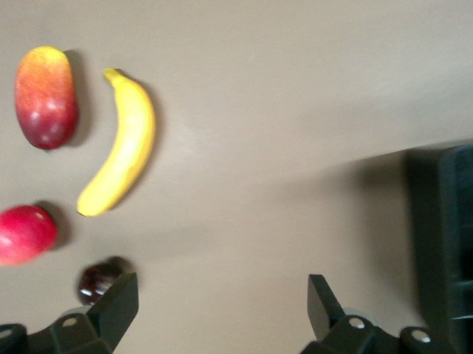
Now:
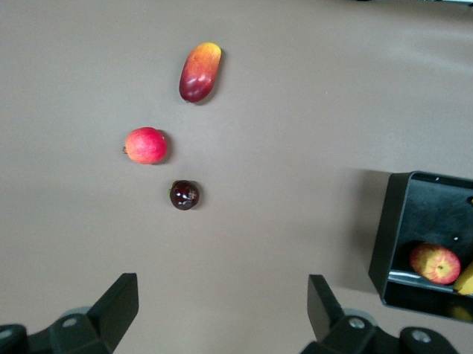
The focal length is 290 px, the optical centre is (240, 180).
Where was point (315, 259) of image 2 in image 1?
hidden
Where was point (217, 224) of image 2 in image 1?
[170, 304]
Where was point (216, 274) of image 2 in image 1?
out of view
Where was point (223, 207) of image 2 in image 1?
[169, 279]
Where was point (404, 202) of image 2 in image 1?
[447, 209]
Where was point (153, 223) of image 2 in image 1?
hidden
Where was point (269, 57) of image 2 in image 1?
[145, 34]
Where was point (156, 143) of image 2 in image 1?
[26, 229]
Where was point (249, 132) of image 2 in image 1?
[161, 159]
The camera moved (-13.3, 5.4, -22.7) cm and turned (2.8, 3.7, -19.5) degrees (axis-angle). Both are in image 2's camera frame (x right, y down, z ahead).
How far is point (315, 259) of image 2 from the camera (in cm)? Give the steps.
Same point in image 1: hidden, so can't triangulate
Estimated depth ≈ 60.6 cm
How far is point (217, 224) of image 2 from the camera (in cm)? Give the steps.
Same point in image 1: (170, 304)
Lens distortion: small
With the camera's turn undone = (170, 304) rotated by (-2.8, -3.7, 19.5) degrees = (107, 289)
Disparity in x = 107 - 217 = -110 px
Pixels from centre = 107 - 240 = -133 px
Depth = (focal length × move right - pixels from centre × move ahead) / disparity = (290 × (-13.3) - (-133) × (-22.7)) / (-110) = (-3857 - 3019.1) / (-110) = -6876.1 / (-110) = 62.5 cm
